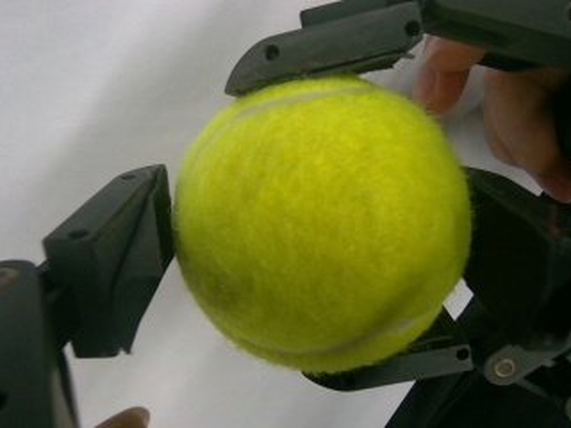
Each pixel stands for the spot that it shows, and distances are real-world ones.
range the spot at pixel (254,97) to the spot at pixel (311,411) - 17.1 centimetres
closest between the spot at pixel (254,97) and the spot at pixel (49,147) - the spot at pixel (254,97)
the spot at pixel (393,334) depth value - 7.4 centimetres
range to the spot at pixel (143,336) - 16.4 centimetres
